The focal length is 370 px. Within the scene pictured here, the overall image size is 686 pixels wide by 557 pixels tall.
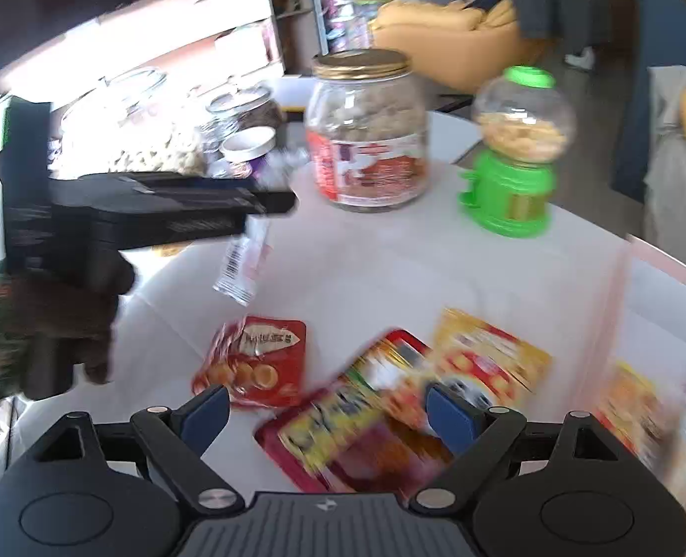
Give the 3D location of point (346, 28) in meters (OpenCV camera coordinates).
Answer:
(0.051, -1.959, 2.426)

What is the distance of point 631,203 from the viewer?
1.16m

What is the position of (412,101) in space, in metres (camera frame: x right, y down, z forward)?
(0.063, -0.160, 0.305)

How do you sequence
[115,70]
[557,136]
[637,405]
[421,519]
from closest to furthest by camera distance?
[421,519]
[637,405]
[557,136]
[115,70]

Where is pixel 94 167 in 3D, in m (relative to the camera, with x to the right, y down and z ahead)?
(-0.423, -0.200, 0.515)

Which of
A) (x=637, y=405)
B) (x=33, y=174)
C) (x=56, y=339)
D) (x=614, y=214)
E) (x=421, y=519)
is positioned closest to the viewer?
(x=421, y=519)

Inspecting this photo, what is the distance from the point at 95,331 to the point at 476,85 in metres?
1.59

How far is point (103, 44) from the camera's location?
1264 millimetres

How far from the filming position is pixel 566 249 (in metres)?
0.30

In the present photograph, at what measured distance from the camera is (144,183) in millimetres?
179

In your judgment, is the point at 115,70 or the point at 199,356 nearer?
the point at 199,356

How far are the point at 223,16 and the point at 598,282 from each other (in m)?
2.18

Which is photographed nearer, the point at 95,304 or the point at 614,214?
the point at 95,304

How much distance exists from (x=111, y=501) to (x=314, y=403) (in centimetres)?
17.6

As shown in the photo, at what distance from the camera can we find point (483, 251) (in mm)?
307

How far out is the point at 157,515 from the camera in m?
0.04

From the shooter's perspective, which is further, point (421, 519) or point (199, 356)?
point (199, 356)

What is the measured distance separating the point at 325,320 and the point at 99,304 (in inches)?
6.31

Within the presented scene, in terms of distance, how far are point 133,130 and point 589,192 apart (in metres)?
1.51

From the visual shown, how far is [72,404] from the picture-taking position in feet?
0.77

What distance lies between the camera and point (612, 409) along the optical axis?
17.8cm

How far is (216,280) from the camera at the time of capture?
31.5 cm

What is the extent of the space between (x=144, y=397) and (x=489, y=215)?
1.079 feet
